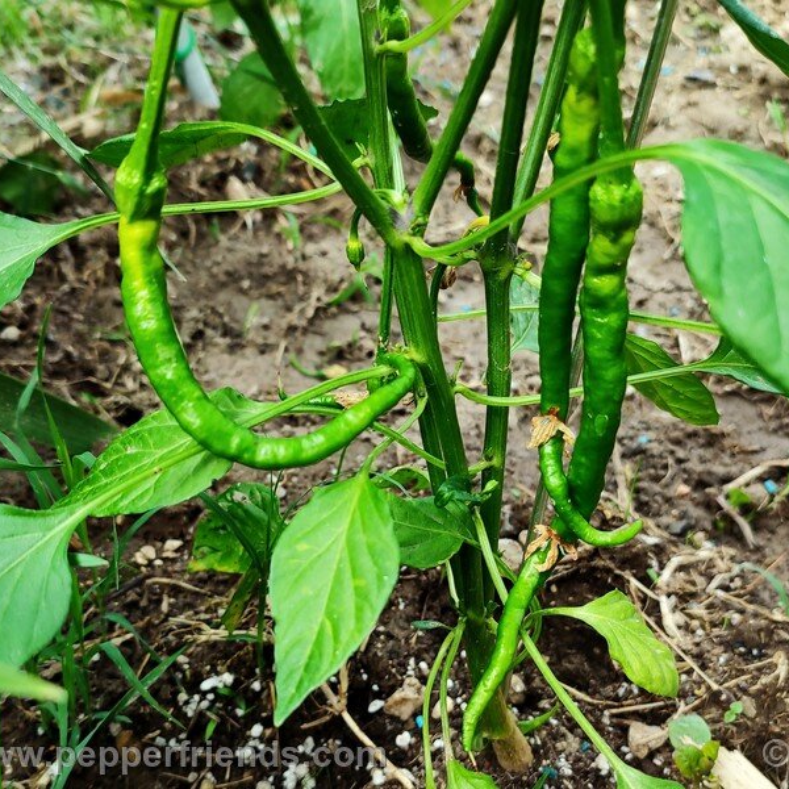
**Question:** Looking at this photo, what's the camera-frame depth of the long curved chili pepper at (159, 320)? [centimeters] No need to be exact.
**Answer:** 38 cm

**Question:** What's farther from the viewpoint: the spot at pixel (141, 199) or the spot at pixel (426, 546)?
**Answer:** the spot at pixel (426, 546)

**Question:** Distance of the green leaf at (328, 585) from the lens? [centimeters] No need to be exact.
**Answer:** 37 cm

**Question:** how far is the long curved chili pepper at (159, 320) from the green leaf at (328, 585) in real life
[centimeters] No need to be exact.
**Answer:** 9 cm

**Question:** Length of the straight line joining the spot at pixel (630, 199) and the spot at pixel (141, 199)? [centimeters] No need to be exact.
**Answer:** 14 cm

